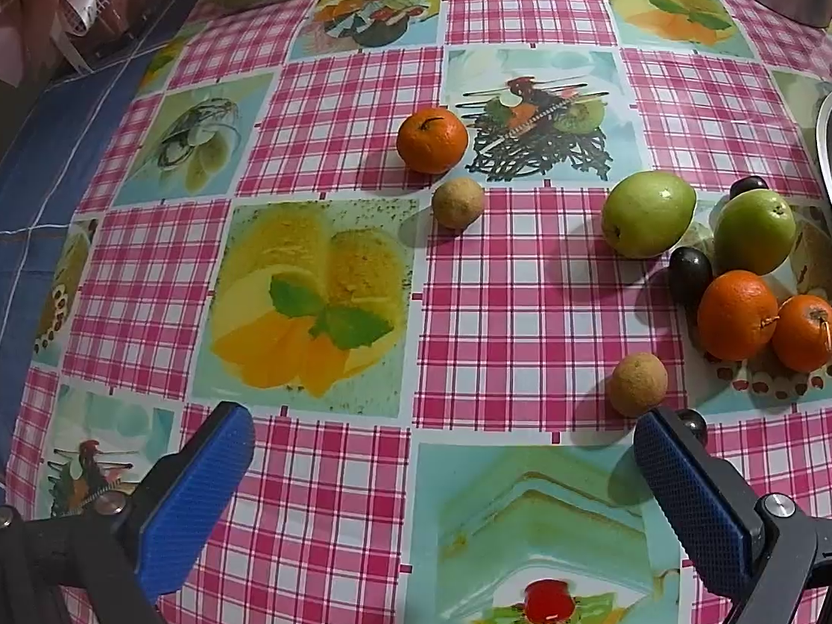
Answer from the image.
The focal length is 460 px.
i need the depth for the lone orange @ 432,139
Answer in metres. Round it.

0.22 m

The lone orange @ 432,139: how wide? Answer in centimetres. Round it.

4 cm

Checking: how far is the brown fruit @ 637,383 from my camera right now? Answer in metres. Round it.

0.16 m

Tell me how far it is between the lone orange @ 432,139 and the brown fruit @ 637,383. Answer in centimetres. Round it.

15 cm

